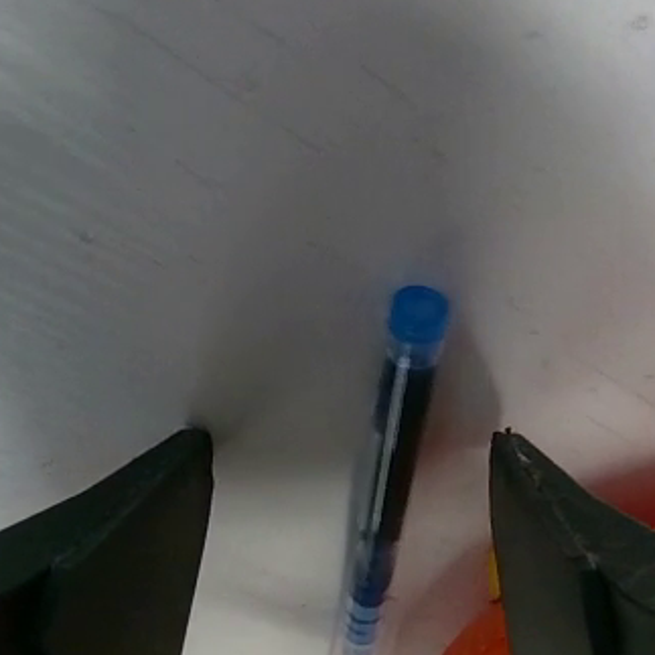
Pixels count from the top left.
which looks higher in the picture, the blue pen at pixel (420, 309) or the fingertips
The blue pen at pixel (420, 309).

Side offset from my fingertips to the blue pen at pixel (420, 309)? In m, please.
Right: 0.012 m.

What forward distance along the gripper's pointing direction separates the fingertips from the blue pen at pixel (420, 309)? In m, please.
0.006 m.

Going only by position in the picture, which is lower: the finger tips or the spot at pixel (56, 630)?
The spot at pixel (56, 630).

